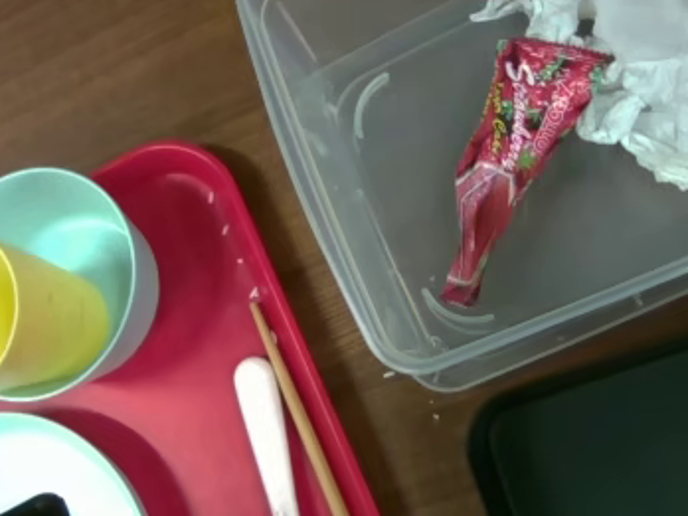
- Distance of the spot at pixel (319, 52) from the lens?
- 33.6cm.
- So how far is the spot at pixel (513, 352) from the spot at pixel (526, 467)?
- 5.6cm.
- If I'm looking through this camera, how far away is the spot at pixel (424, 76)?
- 34.8cm.
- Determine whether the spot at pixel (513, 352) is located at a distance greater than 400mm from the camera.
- No.
